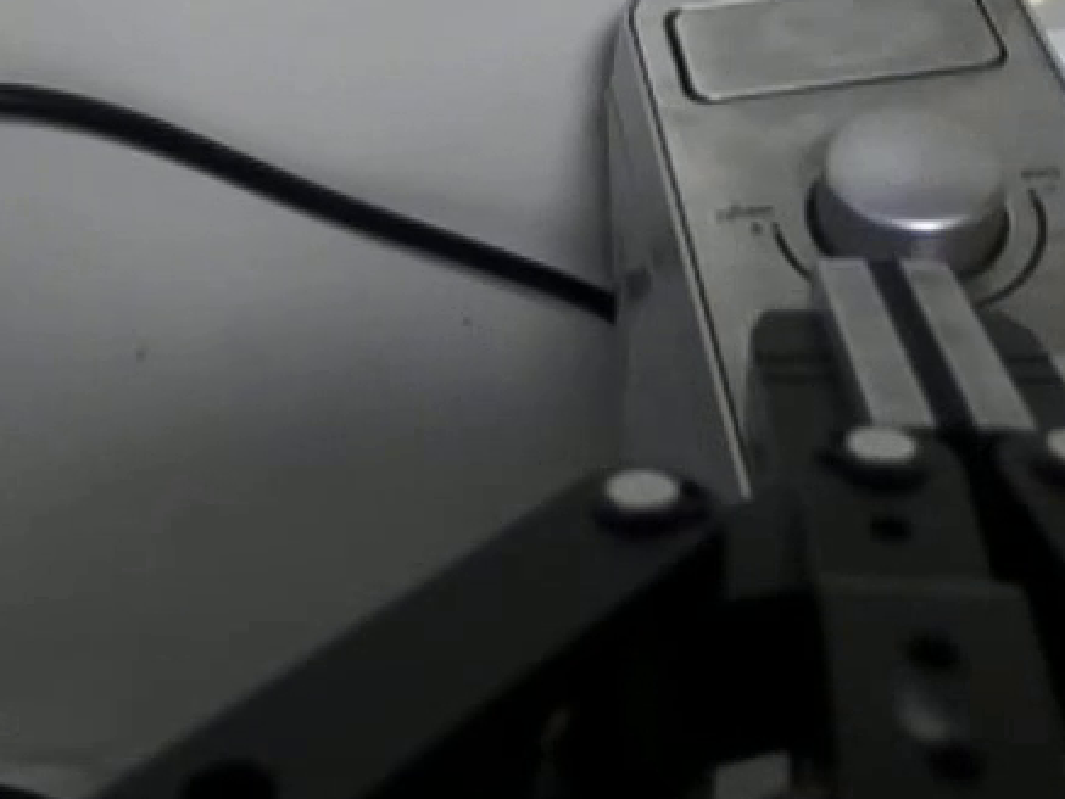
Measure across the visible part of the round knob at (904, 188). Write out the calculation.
Real size ≈ 3.0 cm
Opposite edges: (817, 178), (1006, 200)
Size in pixels = √((1006 - 817)² + (200 - 178)²) = 190 px
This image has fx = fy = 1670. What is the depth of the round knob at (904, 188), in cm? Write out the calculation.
Depth = focal length · real size / size in pixels = 1670 · 3.0 / 190 = 26.4 cm
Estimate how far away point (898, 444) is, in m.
0.126
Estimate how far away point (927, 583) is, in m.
0.103
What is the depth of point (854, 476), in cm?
12.4
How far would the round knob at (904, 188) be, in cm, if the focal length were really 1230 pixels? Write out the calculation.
Depth = focal length · real size / size in pixels = 1230 · 3.0 / 190 = 19.4 cm
